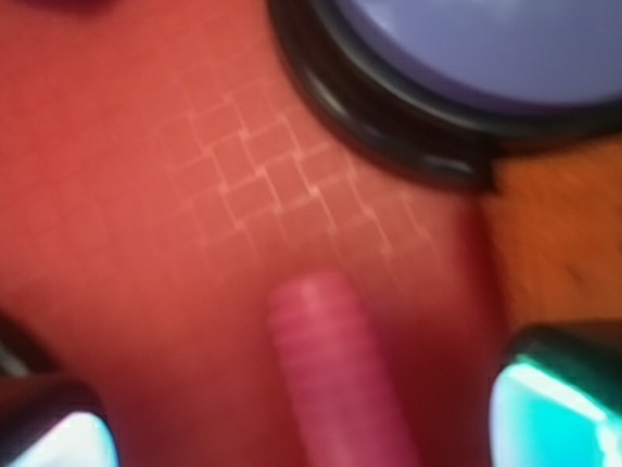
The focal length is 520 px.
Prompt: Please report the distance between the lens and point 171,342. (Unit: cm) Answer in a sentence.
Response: As far as I can tell, point 171,342 is 13.9 cm from the camera.

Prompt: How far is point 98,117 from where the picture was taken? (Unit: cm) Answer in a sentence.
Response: The distance between the lens and point 98,117 is 13.9 cm.

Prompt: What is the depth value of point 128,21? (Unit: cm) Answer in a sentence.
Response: From the viewpoint of this photo, point 128,21 is 14.1 cm away.

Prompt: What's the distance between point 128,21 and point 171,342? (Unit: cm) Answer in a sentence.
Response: The real-world distance between point 128,21 and point 171,342 is approximately 8.9 cm.

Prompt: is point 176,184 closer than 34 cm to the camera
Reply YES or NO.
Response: YES

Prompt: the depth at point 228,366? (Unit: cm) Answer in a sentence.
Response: The range from the camera to point 228,366 is 13.9 cm.

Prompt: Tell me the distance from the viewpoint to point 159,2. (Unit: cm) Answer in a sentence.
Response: Point 159,2 sits 14.1 cm from the camera.

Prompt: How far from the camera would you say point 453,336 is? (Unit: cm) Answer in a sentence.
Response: In this image, the depth of point 453,336 is roughly 14.1 cm.

